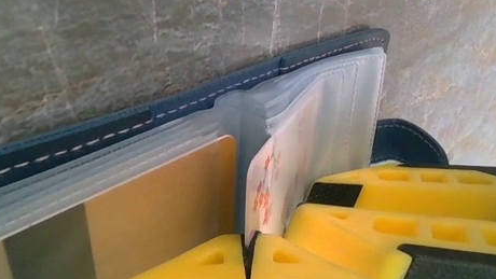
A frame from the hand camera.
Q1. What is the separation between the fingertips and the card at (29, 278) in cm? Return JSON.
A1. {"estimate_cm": 4.4}

